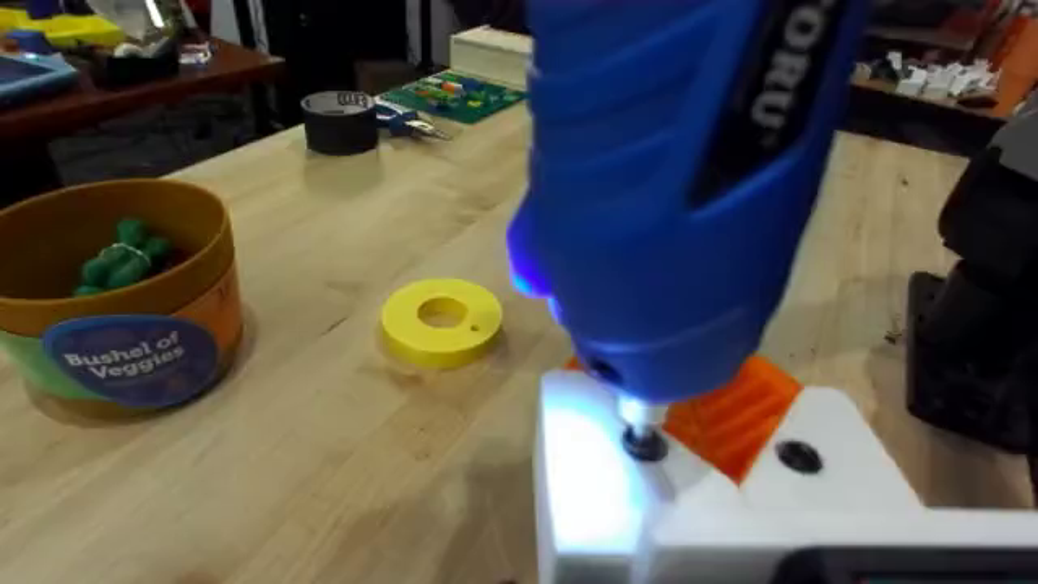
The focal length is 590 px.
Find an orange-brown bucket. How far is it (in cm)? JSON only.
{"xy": [124, 349], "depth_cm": 31.5}
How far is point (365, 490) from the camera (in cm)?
32.6
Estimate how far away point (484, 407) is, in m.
0.381
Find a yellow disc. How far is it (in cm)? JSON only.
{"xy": [441, 313], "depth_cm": 45.1}
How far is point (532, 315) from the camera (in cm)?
46.2
